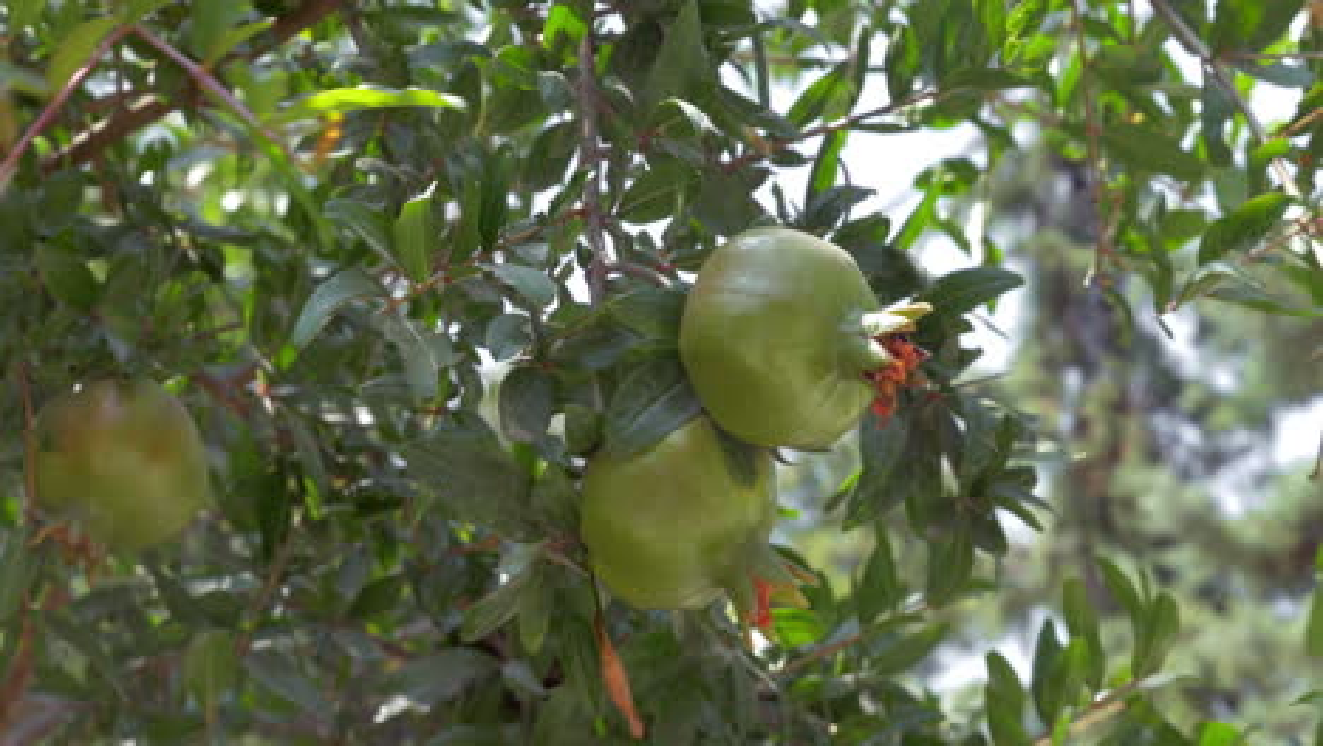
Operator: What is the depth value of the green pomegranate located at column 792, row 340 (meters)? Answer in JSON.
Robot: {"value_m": 0.72}
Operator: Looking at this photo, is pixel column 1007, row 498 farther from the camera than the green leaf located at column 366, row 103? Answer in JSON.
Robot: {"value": true}
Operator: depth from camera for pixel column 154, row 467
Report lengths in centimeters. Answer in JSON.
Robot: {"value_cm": 96}
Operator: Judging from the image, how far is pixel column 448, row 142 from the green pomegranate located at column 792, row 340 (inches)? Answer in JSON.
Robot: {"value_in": 13}
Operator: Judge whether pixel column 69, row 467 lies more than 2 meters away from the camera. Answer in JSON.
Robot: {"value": false}
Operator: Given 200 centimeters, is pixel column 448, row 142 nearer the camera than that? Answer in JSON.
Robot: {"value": true}
